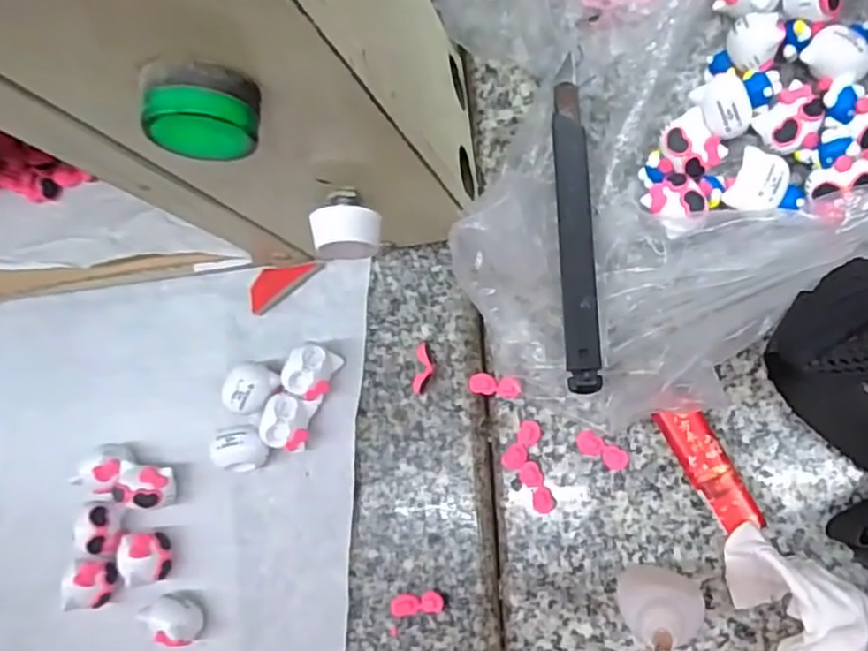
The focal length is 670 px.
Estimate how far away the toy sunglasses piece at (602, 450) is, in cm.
30.5
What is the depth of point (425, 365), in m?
0.314
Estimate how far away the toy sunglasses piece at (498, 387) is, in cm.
31.3
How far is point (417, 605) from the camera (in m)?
0.308
